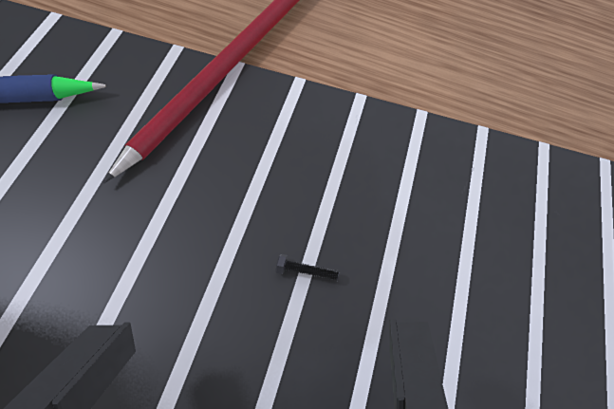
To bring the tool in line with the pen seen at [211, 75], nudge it left.
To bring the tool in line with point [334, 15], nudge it right.
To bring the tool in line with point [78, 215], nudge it left.
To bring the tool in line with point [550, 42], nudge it right.
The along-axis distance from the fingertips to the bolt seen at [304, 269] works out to 4.0 cm.
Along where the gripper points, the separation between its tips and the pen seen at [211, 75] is 9.1 cm.
